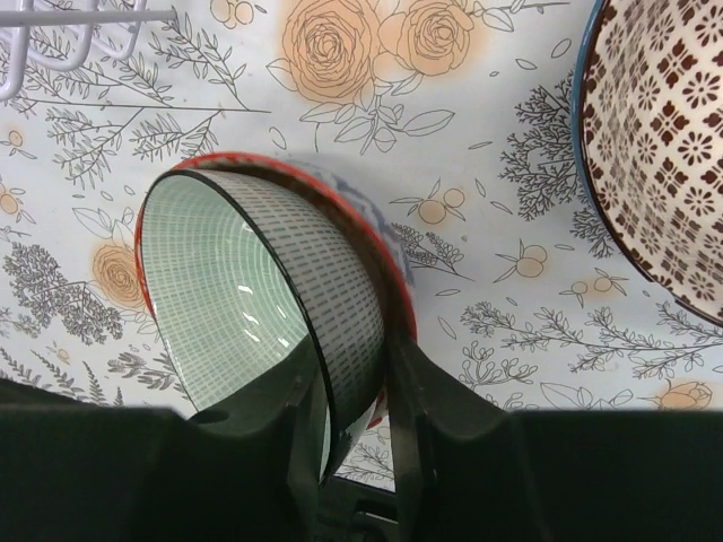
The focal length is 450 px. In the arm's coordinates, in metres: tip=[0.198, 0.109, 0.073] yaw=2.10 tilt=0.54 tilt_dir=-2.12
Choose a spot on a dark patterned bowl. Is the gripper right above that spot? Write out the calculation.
Dark patterned bowl: pixel (649, 89)
Going straight down, the gripper lands at: (396, 266)
Offset right in the image ~ 0.079 m
Offset up in the image ~ 0.076 m
Image right, in the arm's axes = (cos(yaw), sin(yaw)) = (cos(2.10), sin(2.10)) = (-0.505, 0.863)
Image up, in the arm's axes = (-sin(yaw), cos(yaw)) = (-0.863, -0.505)
Move = offset right * image right + offset up * image up = 0.079 * (-0.505, 0.863) + 0.076 * (-0.863, -0.505) = (-0.105, 0.030) m
Goal = tip + move = (0.198, 0.109) + (-0.105, 0.030) = (0.093, 0.139) m
Distance to move = sqrt((-0.105)**2 + 0.030**2) = 0.109 m
Lined up (within 0.02 m)? 0.109 >= 0.02, so no
